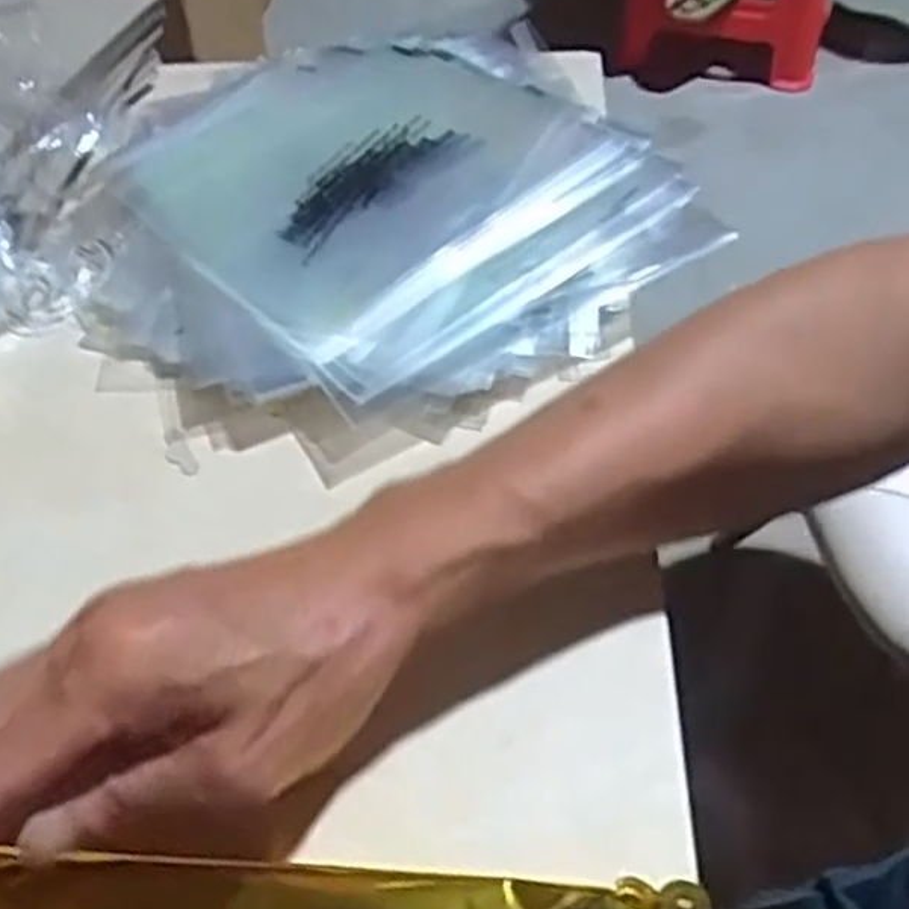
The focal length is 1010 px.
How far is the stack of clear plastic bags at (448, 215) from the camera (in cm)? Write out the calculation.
Opposite edges: (125, 235), (733, 235)
Real span ≈ 31.2 cm
Apparent span = 733 − 125 = 608 px
Distance from the camera = focal length × real span ÷ apparent span = 1010 × 31.2 ÷ 608 = 51.8 cm
